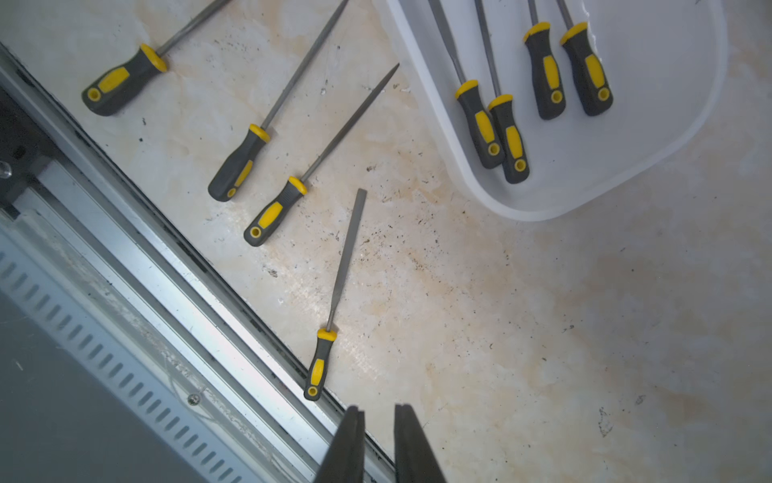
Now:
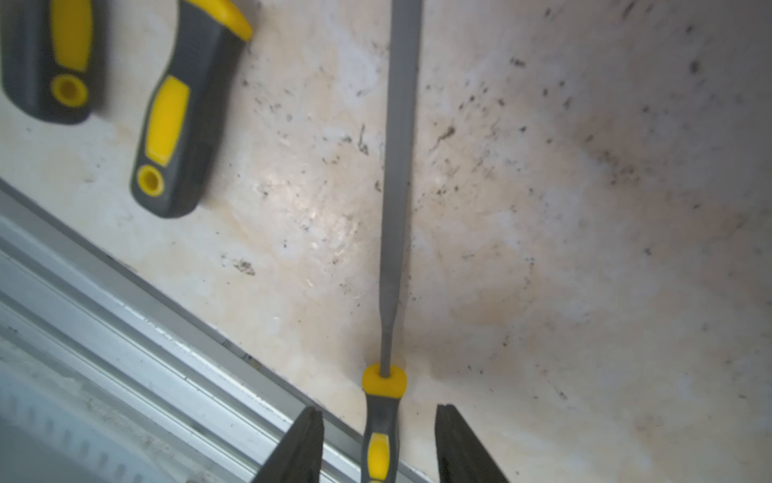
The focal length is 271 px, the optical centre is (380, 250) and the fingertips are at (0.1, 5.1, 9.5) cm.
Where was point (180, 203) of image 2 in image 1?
[262, 242]
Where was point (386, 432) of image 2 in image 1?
[323, 358]
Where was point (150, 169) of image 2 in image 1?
[257, 228]
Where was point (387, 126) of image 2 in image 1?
[347, 233]
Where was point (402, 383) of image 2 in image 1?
[334, 336]
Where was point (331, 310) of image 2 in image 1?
[308, 299]
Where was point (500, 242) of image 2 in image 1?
[380, 282]
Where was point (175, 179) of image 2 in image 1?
[264, 233]
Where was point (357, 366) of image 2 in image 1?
[314, 328]
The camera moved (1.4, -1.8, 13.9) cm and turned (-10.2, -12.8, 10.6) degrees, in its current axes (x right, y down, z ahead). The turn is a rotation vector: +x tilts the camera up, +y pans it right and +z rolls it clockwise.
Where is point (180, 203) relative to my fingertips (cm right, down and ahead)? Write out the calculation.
Same point in image 1: (262, 242)
Lens distortion: small
Without the rotation = (262, 242) rotated by (10.2, 12.8, -10.6) degrees = (324, 211)
Shift in x = 324 - 180 = 144 px
Pixels from centre = 324 - 380 = -56 px
Depth = (focal length * move right - pixels from centre * move ahead) / shift = (271 * 1.4 - (-56) * 13.9) / 144 = (379.4 - (-778.4)) / 144 = 1157.8 / 144 = 8.0 cm
Right of the camera = (x - centre x) * depth / focal length = (180 - 380) * 8.0 / 271 = -5.9 cm
Down from the camera = (y - centre y) * depth / focal length = (203 - 250) * 8.0 / 271 = -1.4 cm
From the fingertips = (right, down, depth) - fingertips = (-5.9, -1.4, 8.0) - (0.1, 5.1, 9.5) = (-6.0, -6.5, -1.5) cm
Would closing now pinch that exact spot? no
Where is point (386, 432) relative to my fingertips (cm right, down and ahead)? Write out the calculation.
Same point in image 1: (323, 358)
Lens distortion: small
Without the rotation = (323, 358) rotated by (10.2, 12.8, -10.6) degrees = (401, 307)
Shift in y = 307 - 432 = -125 px
Pixels from centre = 307 - 250 = 57 px
Depth = (focal length * move down - pixels from centre * move ahead) / shift = (271 * (-1.8) - 57 * 13.9) / (-125) = (-487.8 - 792.3) / (-125) = -1280.1 / (-125) = 10.2 cm
Right of the camera ≈ 0.2 cm
Down from the camera ≈ 6.4 cm
From the fingertips = (right, down, depth) - fingertips = (0.2, 6.4, 10.2) - (0.1, 5.1, 9.5) = (0.1, 1.3, 0.7) cm
Would closing now pinch that exact spot? maybe
